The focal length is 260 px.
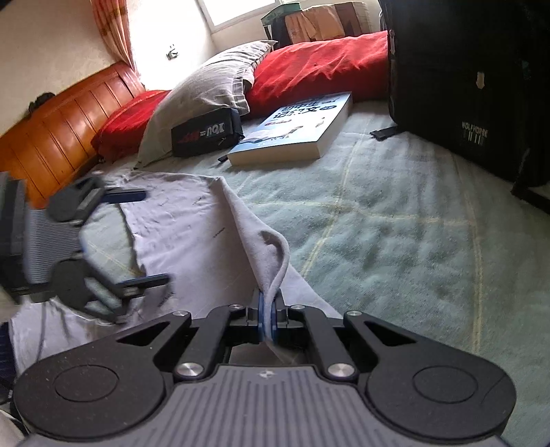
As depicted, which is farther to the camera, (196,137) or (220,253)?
(196,137)

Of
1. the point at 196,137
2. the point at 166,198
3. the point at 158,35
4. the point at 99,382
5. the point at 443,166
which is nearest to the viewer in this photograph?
the point at 99,382

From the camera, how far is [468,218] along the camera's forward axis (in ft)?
0.662

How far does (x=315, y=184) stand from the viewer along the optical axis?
1.029 feet

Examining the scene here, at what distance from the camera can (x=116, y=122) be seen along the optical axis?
0.982m

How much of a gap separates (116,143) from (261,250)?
3.762 feet

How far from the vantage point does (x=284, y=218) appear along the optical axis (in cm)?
28.1

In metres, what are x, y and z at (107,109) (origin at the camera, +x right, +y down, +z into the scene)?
(-1.016, -0.808, 1.247)

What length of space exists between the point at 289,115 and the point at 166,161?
14.72 inches

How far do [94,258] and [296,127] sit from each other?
17.28 inches

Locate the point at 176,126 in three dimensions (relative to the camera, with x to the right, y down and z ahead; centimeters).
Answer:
(-24.0, -28.9, 59.7)

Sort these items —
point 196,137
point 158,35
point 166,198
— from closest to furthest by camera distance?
point 166,198 < point 196,137 < point 158,35

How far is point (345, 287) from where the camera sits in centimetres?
20.0

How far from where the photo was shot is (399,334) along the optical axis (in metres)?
0.069

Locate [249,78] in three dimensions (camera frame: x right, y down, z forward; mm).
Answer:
(-52, -452, 632)

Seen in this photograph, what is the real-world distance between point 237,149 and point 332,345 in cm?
43.8

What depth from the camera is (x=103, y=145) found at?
101.0cm

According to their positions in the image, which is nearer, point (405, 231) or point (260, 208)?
point (405, 231)

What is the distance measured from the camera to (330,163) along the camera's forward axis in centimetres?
34.1

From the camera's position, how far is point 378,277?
0.647 feet

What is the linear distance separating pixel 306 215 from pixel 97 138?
127.9 centimetres

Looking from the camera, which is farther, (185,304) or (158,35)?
(158,35)

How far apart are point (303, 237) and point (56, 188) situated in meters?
1.475
